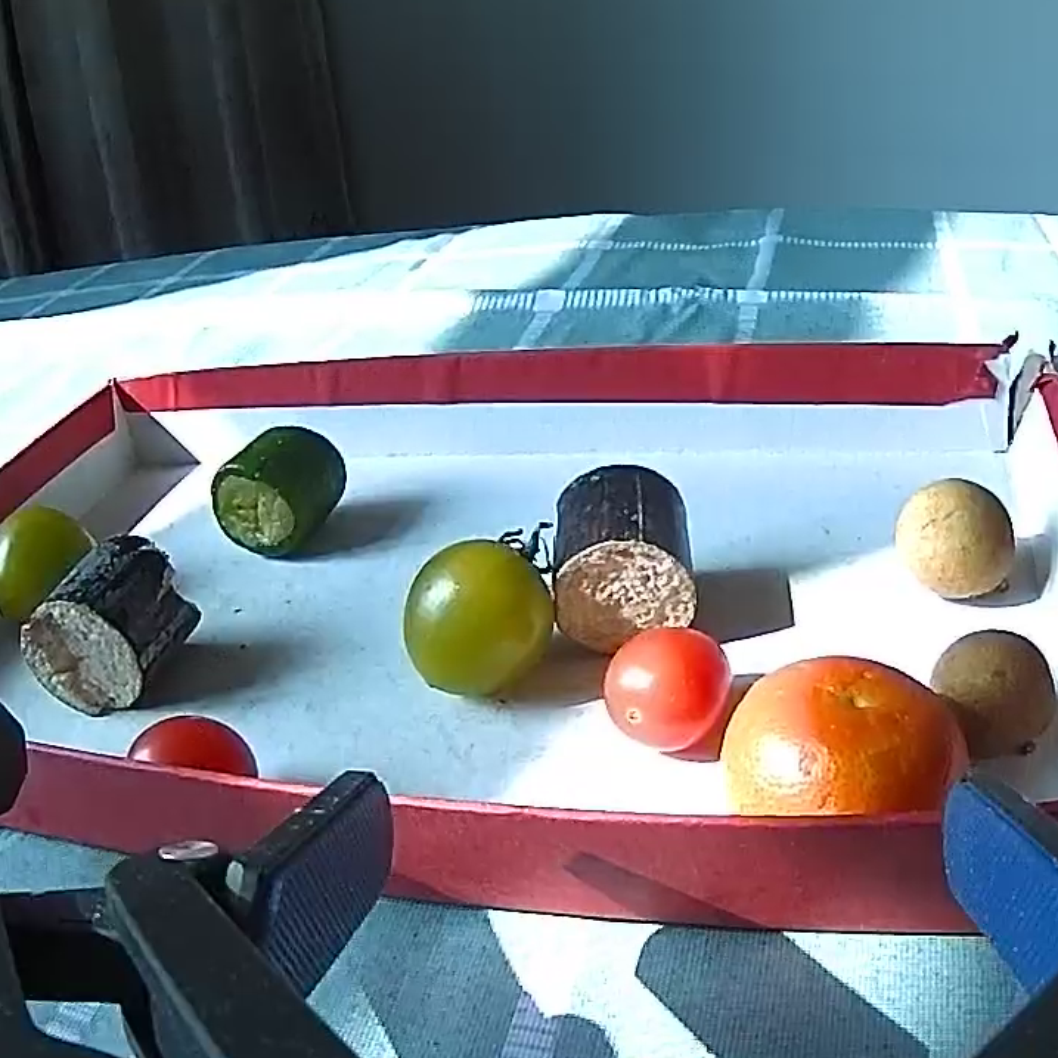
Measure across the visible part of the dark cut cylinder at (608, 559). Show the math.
Real size ~ 3.1 cm
Edge pixels: (552, 567), (688, 548)
Apparent size = sqrt((688 - 552)**2 + (567 - 548)**2) = 137 px
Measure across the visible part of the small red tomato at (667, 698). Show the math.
Real size ~ 2.6 cm
Edge pixels: (667, 629), (667, 751)
Apparent size = 751 - 629 = 122 px
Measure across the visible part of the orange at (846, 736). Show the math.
Real size ~ 4.3 cm
Edge pixels: (725, 736), (961, 736)
Apparent size = 961 - 725 = 236 px
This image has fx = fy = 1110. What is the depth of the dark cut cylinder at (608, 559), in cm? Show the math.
Depth = focal length * real size / apparent size = 1110 * 3.1 / 137 = 25.1 cm
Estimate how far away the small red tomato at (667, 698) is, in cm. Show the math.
Depth = focal length * real size / apparent size = 1110 * 2.6 / 122 = 23.7 cm
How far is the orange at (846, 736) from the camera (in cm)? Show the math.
Depth = focal length * real size / apparent size = 1110 * 4.3 / 236 = 20.2 cm
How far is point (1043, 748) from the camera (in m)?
0.219
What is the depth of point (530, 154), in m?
1.235
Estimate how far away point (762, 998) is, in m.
0.178
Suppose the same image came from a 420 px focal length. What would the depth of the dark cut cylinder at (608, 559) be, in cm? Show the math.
Depth = focal length * real size / apparent size = 420 * 3.1 / 137 = 9.5 cm
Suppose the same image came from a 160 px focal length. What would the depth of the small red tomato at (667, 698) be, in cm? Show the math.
Depth = focal length * real size / apparent size = 160 * 2.6 / 122 = 3.4 cm
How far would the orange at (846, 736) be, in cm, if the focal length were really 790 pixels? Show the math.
Depth = focal length * real size / apparent size = 790 * 4.3 / 236 = 14.4 cm
